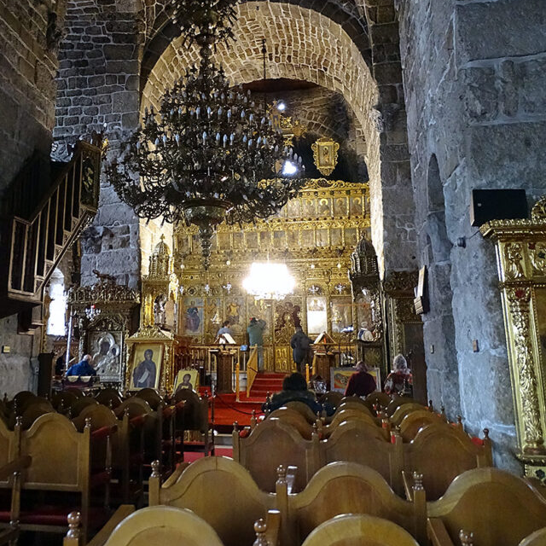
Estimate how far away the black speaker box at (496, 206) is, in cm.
391.2
